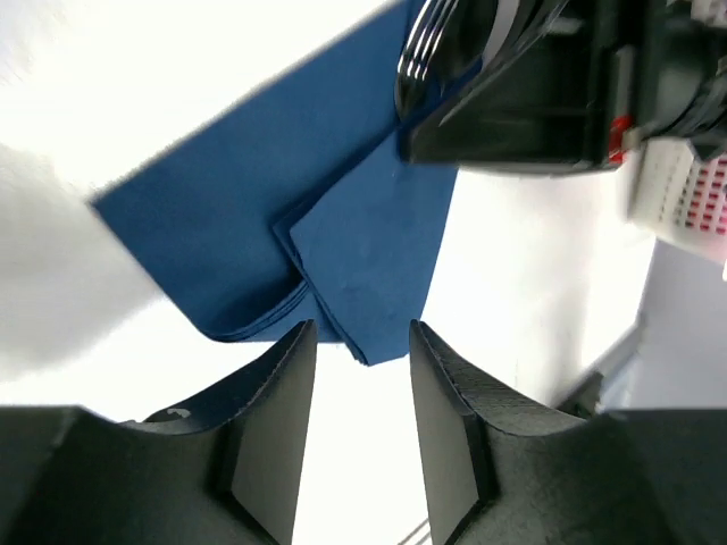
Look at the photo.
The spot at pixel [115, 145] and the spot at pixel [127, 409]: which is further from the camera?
the spot at pixel [127, 409]
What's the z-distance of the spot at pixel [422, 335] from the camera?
about 12.6 centimetres
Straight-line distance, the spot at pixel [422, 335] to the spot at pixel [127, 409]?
about 11.6 centimetres
